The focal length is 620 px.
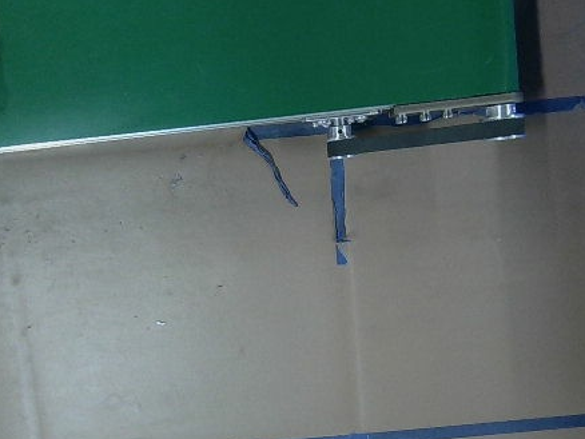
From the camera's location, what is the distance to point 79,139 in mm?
385

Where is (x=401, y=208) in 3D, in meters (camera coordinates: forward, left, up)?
(0.452, -0.080, 0.008)

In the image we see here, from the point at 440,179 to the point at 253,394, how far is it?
0.213 meters

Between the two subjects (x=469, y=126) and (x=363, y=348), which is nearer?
(x=469, y=126)

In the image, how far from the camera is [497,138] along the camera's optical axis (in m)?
0.376

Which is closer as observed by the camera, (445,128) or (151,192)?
(445,128)

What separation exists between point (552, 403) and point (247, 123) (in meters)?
0.310

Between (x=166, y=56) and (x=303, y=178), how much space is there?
0.424ft

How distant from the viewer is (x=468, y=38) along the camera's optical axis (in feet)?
1.227

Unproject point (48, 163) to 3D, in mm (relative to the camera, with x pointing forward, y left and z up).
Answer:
(458, 176, 40)

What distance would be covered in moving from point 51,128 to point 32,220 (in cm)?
10.4

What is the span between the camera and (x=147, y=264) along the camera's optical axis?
0.462 meters

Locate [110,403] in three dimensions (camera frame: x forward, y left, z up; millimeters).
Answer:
(471, 139, -140)

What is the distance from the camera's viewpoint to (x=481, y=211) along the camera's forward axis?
0.451 meters

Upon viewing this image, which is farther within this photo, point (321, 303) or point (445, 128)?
point (321, 303)

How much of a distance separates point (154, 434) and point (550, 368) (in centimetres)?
30.6

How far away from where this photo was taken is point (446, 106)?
372mm

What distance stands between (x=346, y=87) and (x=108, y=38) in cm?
14.5

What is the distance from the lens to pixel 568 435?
0.462 m

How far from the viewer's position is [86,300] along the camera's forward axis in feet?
1.527

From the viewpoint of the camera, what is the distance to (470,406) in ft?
1.518
